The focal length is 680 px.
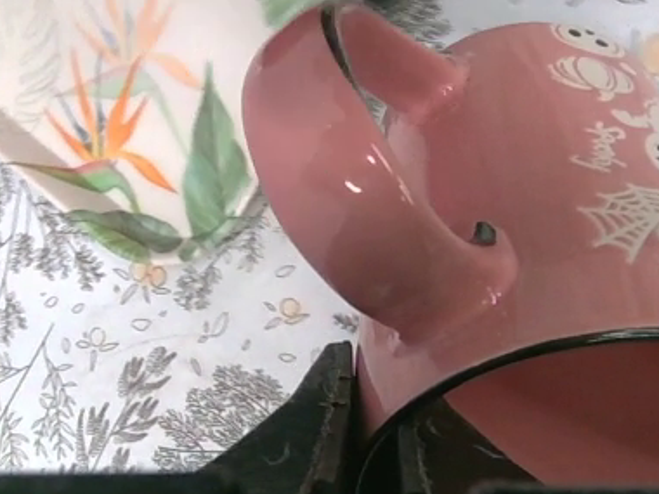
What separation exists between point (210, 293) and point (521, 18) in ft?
0.514

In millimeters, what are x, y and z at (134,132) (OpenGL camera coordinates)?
(-80, 47, -289)

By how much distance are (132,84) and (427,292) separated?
0.233m

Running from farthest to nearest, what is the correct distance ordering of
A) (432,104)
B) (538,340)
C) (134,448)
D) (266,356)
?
(134,448) → (266,356) → (432,104) → (538,340)

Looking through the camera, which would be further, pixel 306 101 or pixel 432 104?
pixel 432 104

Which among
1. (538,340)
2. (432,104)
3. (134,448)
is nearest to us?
(538,340)

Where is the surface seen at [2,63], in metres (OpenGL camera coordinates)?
(-0.147, 0.082, -0.318)

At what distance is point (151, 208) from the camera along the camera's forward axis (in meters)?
0.285

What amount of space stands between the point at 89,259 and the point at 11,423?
0.089 metres

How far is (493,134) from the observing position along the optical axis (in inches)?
5.00

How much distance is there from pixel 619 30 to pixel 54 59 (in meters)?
0.232

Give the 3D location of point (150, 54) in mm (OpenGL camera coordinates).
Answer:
(-73, 78, -285)

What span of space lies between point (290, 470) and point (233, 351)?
0.641 ft

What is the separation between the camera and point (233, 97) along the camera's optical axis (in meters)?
0.270

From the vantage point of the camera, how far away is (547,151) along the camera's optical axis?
119 millimetres

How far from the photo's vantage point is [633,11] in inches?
8.50

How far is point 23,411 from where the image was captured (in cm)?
31.6

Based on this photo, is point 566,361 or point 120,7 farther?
point 120,7

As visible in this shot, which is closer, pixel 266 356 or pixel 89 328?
pixel 266 356

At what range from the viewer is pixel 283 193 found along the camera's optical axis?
0.291ft

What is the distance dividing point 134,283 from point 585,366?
0.653 ft

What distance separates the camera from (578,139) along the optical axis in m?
0.121

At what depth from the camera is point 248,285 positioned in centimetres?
27.0
